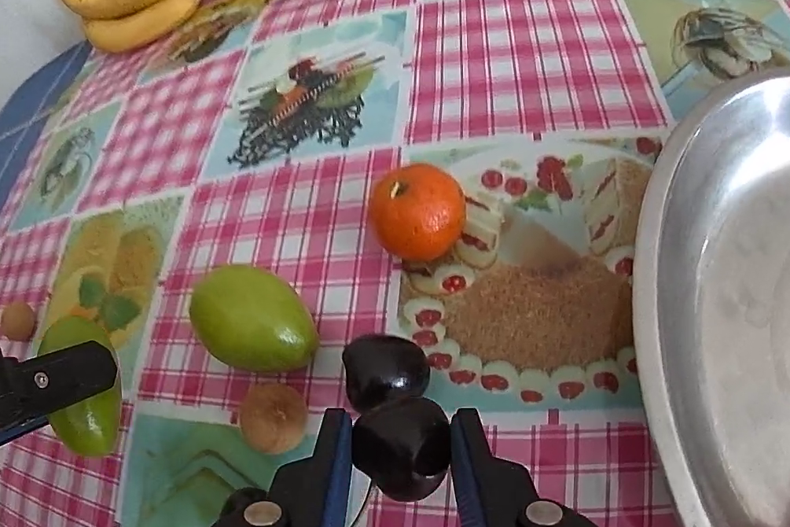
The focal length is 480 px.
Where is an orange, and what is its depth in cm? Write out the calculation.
Pixel: (417, 211)
Edge pixels: (397, 169), (440, 255)
Apparent size = √((440 − 397)² + (255 − 169)²) = 96 px
True size ≈ 3.5 cm
Distance = focal length × true size / apparent size = 480 × 3.5 / 96 = 17.5 cm
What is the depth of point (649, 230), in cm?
12.9
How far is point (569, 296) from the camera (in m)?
0.163
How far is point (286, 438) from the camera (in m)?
0.156
